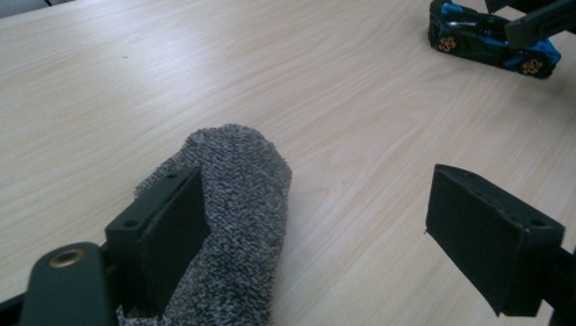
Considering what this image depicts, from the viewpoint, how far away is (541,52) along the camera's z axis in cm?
30.7

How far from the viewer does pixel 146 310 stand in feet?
0.220

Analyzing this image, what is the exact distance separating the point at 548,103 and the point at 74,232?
42.9 centimetres

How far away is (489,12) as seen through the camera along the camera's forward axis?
0.984ft

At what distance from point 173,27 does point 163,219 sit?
0.309 m

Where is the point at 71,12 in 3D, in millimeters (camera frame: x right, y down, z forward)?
(-235, -163, 317)

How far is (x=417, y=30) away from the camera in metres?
0.362

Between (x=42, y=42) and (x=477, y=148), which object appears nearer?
(x=477, y=148)

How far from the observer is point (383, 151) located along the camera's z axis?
243mm

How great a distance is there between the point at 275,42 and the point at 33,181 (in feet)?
0.803

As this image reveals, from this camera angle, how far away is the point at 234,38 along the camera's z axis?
1.036ft

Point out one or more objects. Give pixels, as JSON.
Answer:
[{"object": "grey knitted cloth", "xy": [234, 224]}]

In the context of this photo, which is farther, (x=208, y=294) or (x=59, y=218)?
(x=59, y=218)

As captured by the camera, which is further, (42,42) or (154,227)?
(42,42)

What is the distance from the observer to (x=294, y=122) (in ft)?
0.827

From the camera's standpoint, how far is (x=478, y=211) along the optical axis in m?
0.075

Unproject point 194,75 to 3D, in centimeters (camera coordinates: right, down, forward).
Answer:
(-8.8, -8.3, 27.7)

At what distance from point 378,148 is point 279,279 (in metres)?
0.133
